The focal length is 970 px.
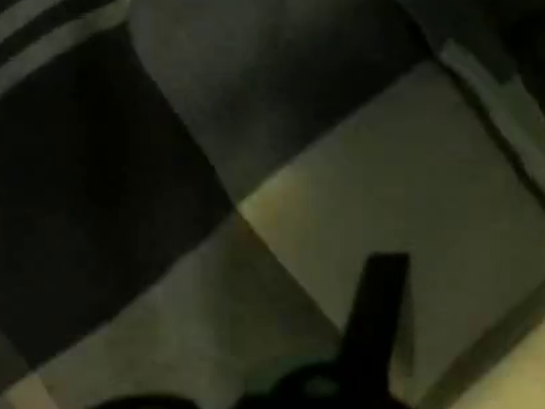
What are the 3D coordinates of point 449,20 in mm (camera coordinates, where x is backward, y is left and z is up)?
(-281, -51, 54)

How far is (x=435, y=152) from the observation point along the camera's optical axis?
27.7 centimetres

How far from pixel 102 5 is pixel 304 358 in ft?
0.34

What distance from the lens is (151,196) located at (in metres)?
0.26

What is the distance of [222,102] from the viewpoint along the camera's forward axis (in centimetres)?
26.0

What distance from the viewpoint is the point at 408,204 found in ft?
0.90

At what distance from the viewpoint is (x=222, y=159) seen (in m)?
0.26

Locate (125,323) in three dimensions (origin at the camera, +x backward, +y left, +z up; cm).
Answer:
(-26.1, 3.5, -3.0)

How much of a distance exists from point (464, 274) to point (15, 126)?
12.5 cm

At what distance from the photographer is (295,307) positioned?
0.870 ft

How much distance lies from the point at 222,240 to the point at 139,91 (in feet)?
0.14

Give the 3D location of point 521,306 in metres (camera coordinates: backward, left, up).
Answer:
(-0.285, -0.074, -0.031)

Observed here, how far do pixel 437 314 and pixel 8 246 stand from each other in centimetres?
11.3

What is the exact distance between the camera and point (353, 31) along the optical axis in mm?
269

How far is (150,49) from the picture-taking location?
0.847 feet

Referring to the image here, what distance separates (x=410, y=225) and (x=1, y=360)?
10.9 centimetres

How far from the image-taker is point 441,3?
0.28m

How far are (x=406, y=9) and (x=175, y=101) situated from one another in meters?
0.07
